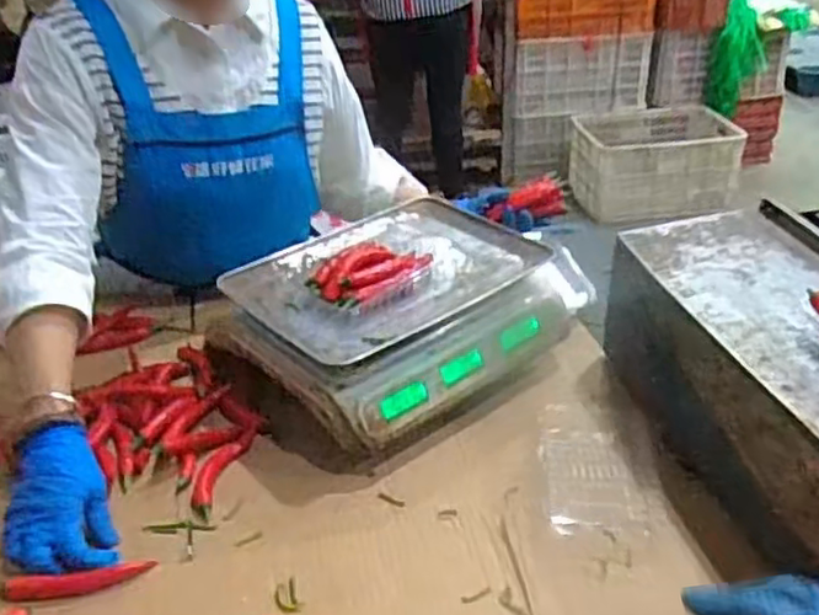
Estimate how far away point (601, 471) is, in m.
0.776
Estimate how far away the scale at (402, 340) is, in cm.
97.1
